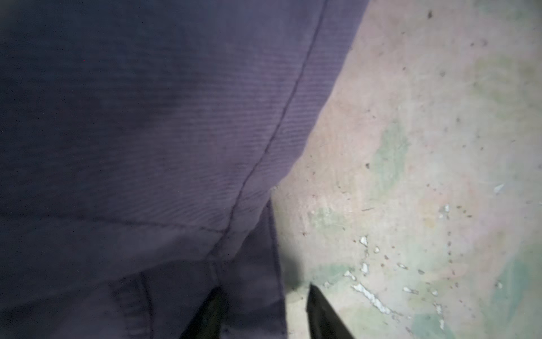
For this photo, is the spot at pixel x=349, y=326 or the spot at pixel x=303, y=142 closer to the camera? Return JSON.
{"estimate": "spot at pixel x=303, y=142"}
Between the spot at pixel x=476, y=176 and the spot at pixel x=349, y=326, how far is it, in inches? Return JSON.
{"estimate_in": 4}
What's the distance to the spot at pixel x=431, y=314 from the camera position, in inches? Return JSON.
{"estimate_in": 5}
